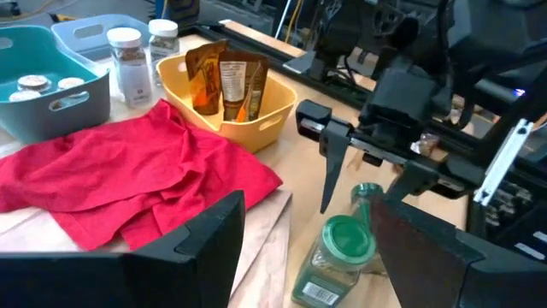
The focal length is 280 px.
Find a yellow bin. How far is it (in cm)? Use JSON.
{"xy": [255, 133], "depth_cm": 38.5}
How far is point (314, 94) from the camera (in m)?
0.614
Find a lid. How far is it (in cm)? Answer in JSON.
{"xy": [124, 37], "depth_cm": 40.6}
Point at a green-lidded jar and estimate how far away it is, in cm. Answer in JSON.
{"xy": [343, 251], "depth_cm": 21.3}
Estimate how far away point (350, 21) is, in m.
0.513
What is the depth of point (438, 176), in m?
0.244
